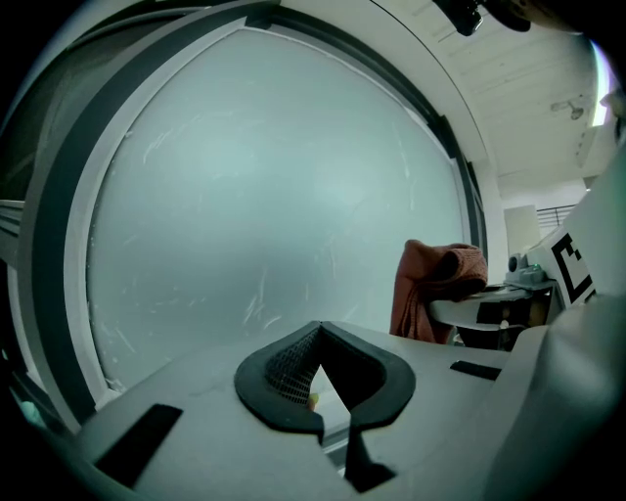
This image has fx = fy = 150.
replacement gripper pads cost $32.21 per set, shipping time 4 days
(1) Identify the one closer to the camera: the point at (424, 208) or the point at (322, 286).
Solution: point at (322, 286)
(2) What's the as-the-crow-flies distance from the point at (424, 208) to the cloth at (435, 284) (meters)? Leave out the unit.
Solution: 0.520
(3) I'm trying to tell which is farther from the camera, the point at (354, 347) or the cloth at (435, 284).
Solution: cloth at (435, 284)
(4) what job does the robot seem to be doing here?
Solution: it's not clear, but it may be working at the big frosted panel, perhaps wiping it.
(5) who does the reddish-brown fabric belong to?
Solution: can't tell from the photo
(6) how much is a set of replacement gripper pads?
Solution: $32.21
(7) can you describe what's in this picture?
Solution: a fisheye view past a dark gripper shows a large frosted panel in a dark frame, with a reddish-brown cloth draped at the right and a pale ceiling above.
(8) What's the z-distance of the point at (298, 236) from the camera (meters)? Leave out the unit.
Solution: 0.264
